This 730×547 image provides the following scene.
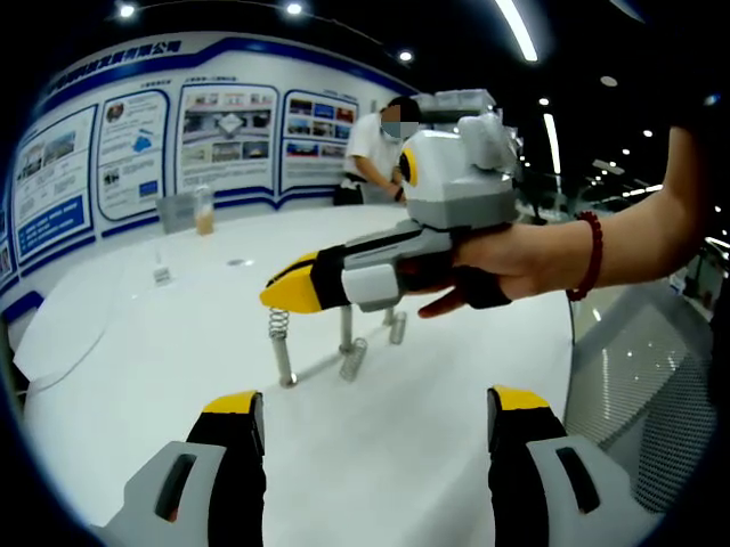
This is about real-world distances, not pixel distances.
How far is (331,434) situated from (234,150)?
2.28 meters

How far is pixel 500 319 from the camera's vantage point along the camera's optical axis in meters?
0.32

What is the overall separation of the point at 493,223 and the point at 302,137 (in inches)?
99.22

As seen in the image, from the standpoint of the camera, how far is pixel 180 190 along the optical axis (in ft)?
4.78

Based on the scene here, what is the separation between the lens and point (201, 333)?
25.0cm

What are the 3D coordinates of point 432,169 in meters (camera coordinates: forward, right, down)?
(0.124, 0.035, -0.062)

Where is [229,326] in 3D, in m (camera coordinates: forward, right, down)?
(0.272, -0.182, 0.061)

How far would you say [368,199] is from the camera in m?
1.54

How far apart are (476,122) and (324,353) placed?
0.809 feet

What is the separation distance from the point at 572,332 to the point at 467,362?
22.5cm

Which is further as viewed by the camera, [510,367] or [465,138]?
[510,367]

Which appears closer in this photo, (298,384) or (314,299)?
(314,299)

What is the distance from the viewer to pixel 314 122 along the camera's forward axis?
2092 mm

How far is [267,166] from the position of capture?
196.4cm

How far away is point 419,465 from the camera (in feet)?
0.44

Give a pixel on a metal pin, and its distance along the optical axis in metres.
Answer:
(282, 362), 0.189 metres

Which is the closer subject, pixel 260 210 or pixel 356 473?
pixel 356 473

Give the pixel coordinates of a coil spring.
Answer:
(276, 323)

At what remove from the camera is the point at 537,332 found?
0.29m

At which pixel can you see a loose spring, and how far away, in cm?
(355, 360), 23.6 cm
